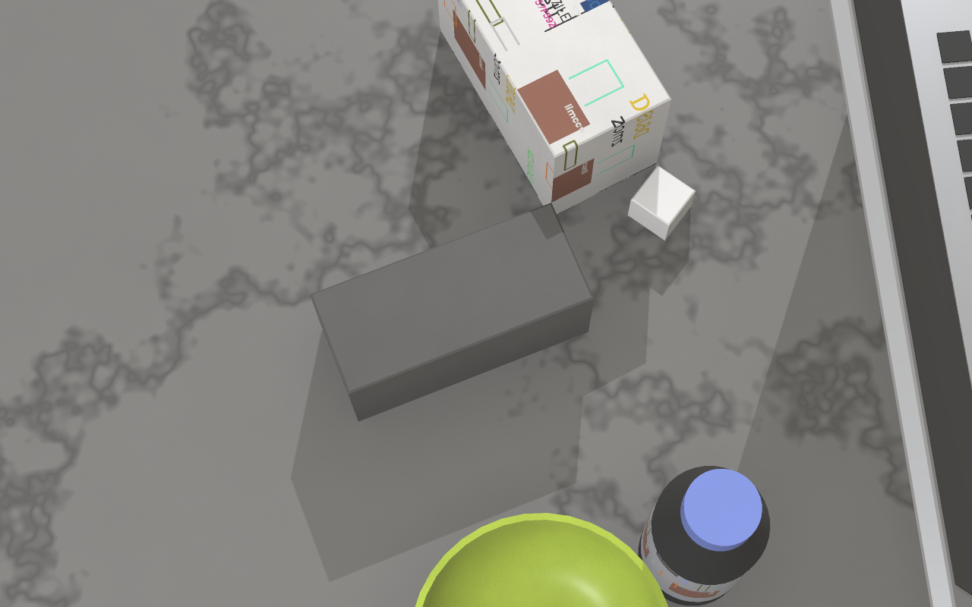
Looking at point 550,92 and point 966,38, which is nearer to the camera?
point 550,92

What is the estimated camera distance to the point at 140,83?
0.814 meters

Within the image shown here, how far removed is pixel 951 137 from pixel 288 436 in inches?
13.59

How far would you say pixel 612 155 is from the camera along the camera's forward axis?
75.4 centimetres

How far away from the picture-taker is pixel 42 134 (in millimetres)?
806

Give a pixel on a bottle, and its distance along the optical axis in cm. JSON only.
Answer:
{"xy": [704, 534], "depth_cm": 63.0}

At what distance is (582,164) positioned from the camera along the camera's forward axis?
2.445ft

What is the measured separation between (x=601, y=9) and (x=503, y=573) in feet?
0.840

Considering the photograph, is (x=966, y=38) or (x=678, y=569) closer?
(x=678, y=569)

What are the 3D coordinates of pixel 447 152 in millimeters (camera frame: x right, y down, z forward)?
(-19, -73, 802)

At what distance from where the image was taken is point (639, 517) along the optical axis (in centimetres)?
74.7

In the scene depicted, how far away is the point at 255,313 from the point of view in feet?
2.552

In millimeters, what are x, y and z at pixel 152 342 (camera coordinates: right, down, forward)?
(-157, 18, 774)

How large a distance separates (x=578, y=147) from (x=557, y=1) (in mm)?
71

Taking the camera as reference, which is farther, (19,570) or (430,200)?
(430,200)

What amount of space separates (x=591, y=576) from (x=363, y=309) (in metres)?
0.155

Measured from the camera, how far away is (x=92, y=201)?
79.6 centimetres

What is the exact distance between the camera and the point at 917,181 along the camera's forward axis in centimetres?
70.2
